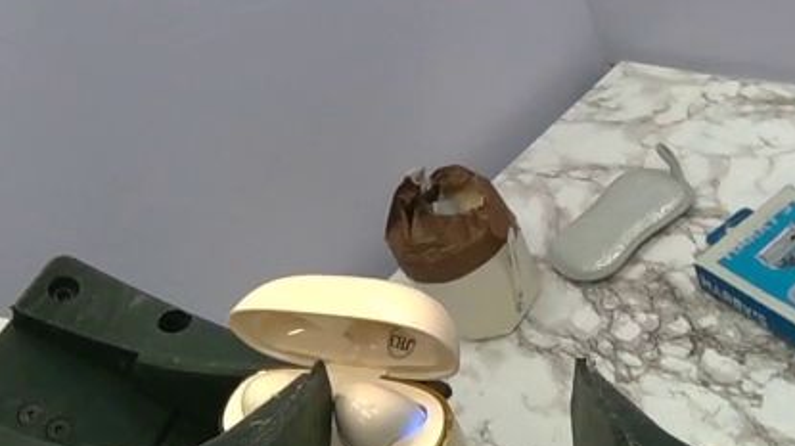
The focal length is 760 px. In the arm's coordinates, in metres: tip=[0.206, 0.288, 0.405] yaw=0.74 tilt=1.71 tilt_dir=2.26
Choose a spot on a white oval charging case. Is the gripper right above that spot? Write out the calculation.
White oval charging case: at (380, 332)
Going straight down, the gripper lands at: (456, 402)
Offset right in the image ≈ -0.011 m
Offset up in the image ≈ 0.012 m
Image right, in the arm's axes = (cos(yaw), sin(yaw)) = (cos(0.74), sin(0.74)) = (0.738, 0.674)
Image up, in the arm's axes = (-sin(yaw), cos(yaw)) = (-0.674, 0.738)
Move = offset right × image right + offset up × image up = -0.011 × (0.738, 0.674) + 0.012 × (-0.674, 0.738) = (-0.016, 0.001) m
Goal = tip + move = (0.206, 0.288) + (-0.016, 0.001) = (0.190, 0.289) m
Length of the move = √((-0.016)² + 0.001²) = 0.016 m
Lined up (within 0.02 m)? 0.016 < 0.02, so yes
